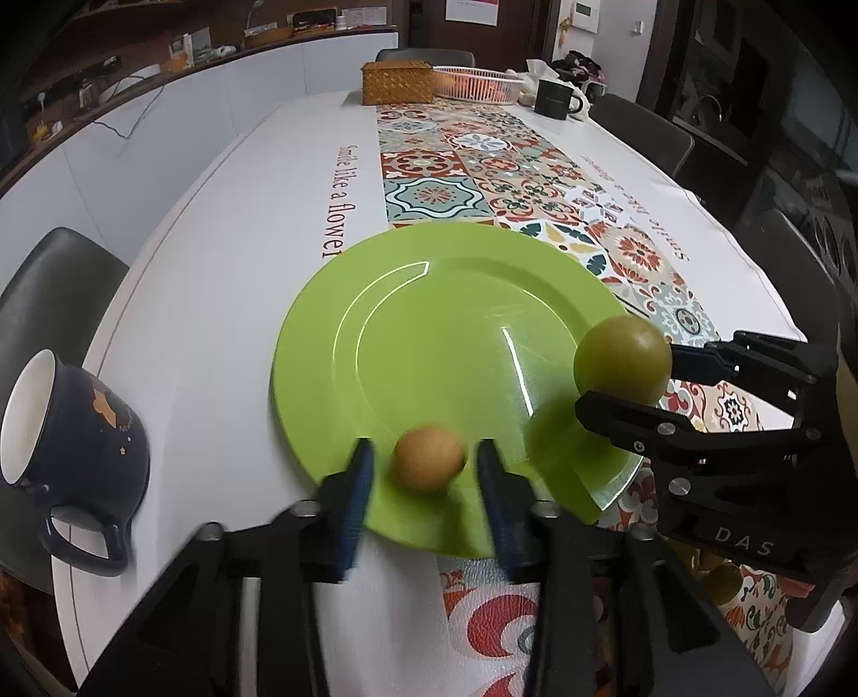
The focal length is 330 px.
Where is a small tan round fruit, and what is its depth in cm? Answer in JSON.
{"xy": [429, 465], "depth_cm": 12.0}
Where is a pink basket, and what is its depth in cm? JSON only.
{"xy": [478, 83], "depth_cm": 55.4}
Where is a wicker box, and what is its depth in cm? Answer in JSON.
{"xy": [397, 81], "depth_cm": 51.3}
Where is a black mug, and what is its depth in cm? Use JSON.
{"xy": [555, 99], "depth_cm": 54.3}
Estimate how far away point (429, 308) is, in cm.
20.5
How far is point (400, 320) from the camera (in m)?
0.198
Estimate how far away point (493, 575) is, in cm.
12.8
